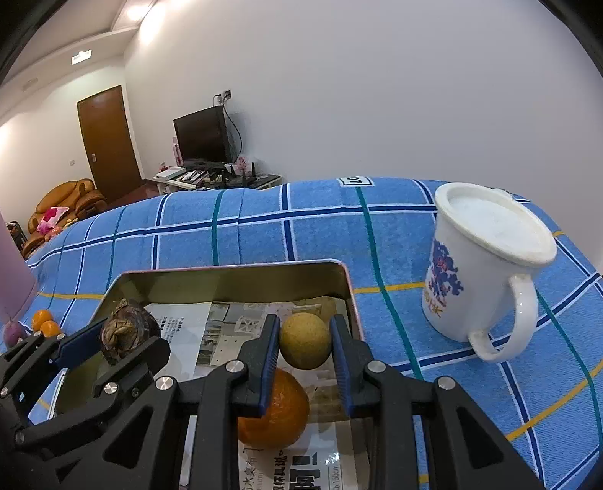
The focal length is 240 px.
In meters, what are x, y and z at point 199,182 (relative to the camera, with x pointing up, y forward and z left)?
(0.472, 1.584, 0.750)

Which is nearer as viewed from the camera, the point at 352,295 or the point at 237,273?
the point at 352,295

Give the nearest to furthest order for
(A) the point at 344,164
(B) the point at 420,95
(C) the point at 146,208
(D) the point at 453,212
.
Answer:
(D) the point at 453,212 < (C) the point at 146,208 < (B) the point at 420,95 < (A) the point at 344,164

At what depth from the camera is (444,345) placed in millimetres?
145

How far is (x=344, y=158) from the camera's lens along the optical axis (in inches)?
46.61

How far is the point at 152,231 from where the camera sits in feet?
0.781

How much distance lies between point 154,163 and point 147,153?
0.274 meters

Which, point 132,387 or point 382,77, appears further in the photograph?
point 382,77

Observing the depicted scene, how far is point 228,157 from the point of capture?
1.572 meters

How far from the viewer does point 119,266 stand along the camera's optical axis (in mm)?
226

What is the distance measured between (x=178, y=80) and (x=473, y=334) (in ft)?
8.772

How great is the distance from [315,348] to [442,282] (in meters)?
0.101

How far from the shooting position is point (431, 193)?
235mm

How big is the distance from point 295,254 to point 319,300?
5.3cm

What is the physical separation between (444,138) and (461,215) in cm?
96.9

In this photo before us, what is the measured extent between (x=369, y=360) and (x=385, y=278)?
0.136 m

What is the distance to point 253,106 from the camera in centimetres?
136.4

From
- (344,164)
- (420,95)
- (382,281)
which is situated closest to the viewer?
(382,281)

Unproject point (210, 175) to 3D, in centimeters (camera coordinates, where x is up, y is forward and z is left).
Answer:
(52.7, 161.5, 67.6)

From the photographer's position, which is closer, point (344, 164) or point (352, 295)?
point (352, 295)

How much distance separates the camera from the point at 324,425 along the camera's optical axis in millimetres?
107

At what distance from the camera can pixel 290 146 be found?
4.445ft

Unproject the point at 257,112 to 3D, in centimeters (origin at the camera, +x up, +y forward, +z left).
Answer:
(88.2, 136.3, 28.7)
